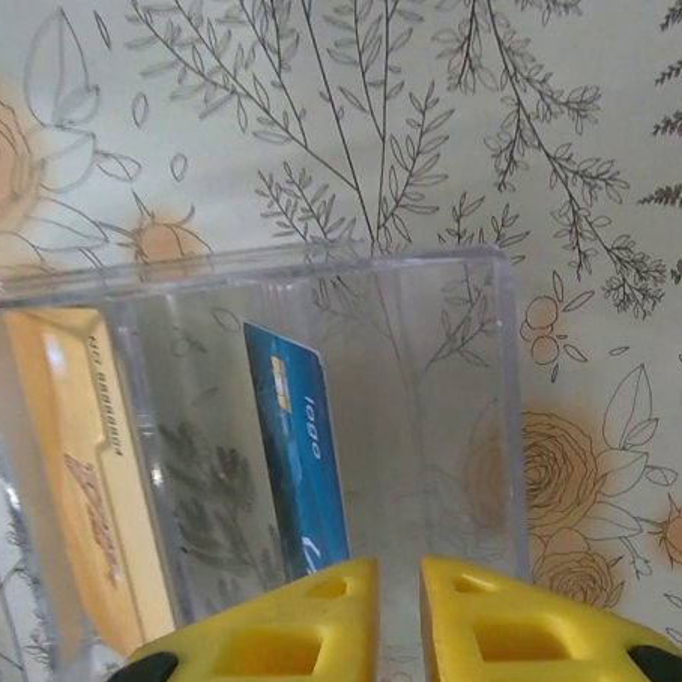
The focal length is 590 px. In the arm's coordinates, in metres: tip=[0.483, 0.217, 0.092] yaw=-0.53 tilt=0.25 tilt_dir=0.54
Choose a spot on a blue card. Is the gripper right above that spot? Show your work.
Blue card: at (284, 401)
Where the gripper would land: (364, 431)
Error right in the image: about -0.020 m
Error up in the image: about 0.015 m
Image right, in the arm's axes = (cos(yaw), sin(yaw)) = (cos(-0.53), sin(-0.53)) = (0.863, -0.506)
Image up, in the arm's axes = (-sin(yaw), cos(yaw)) = (0.506, 0.863)
Move = error right * image right + error up * image up = -0.020 * (0.863, -0.506) + 0.015 * (0.506, 0.863) = (-0.010, 0.023) m
Target = tip + move = (0.483, 0.217) + (-0.010, 0.023) = (0.473, 0.240) m
Distance to move = sqrt((-0.010)^2 + 0.023^2) = 0.025 m
Lined up (within 0.02 m)? 0.025 >= 0.02, so no
